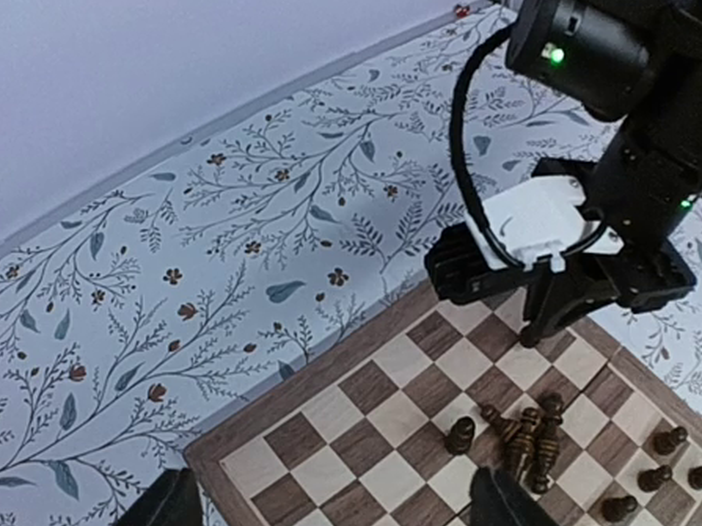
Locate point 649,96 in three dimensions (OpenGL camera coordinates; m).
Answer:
(0.141, 0.075, -0.216)

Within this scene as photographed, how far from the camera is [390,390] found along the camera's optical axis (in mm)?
354

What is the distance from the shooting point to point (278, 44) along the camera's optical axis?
0.582 meters

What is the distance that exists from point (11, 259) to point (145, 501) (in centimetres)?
48.6

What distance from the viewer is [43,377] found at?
386 mm

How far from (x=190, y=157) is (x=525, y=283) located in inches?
15.61

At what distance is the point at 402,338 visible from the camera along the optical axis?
1.239 ft

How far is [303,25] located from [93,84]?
0.258 meters

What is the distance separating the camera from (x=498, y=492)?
86 millimetres

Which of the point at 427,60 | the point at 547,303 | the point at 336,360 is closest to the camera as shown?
the point at 547,303

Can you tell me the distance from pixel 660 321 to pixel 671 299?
178 mm

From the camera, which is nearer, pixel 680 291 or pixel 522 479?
pixel 680 291

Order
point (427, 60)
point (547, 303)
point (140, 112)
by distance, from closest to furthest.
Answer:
point (547, 303), point (140, 112), point (427, 60)

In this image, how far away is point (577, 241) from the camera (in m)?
0.239

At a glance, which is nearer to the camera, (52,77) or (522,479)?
(522,479)

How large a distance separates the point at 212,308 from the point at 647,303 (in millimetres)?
319

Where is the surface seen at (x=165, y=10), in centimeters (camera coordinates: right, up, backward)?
(-18.2, 24.6, -46.3)

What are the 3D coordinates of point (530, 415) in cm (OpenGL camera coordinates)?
(11.5, -9.9, -32.4)

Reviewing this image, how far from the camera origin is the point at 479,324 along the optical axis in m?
0.381

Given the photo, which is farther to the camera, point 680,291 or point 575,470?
point 575,470

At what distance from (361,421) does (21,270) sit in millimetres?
355

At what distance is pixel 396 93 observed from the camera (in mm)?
586

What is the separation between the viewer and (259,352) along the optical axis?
0.400 meters
